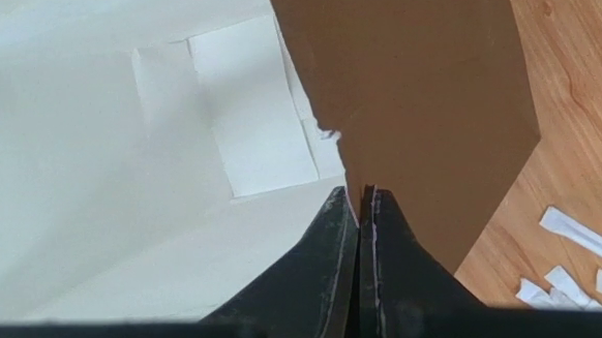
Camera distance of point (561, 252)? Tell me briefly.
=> Looks like 44.6 centimetres.
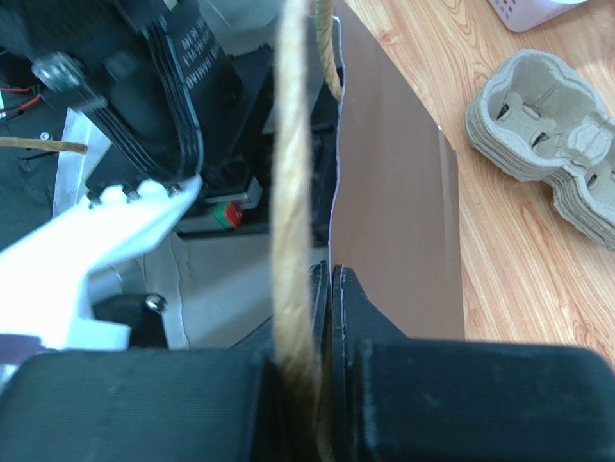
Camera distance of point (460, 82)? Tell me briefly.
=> Looks like 45.1 centimetres.
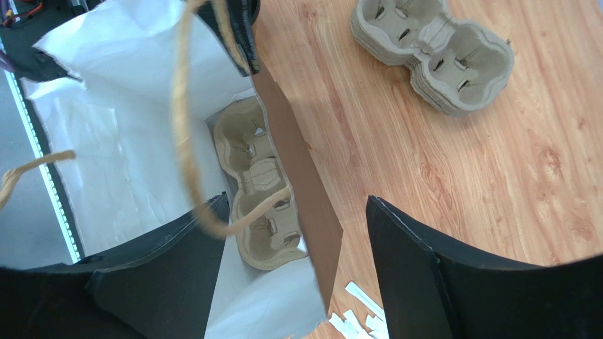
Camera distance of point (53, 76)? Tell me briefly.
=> Looks like 42.8 centimetres.
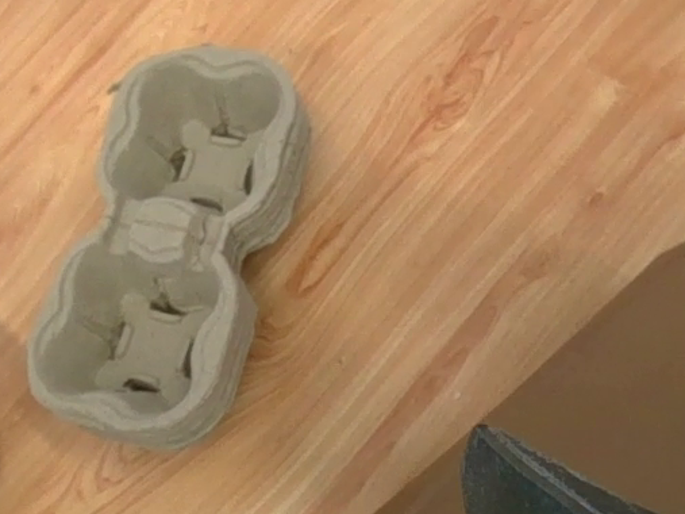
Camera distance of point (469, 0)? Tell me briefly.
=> Looks like 57.1 centimetres.
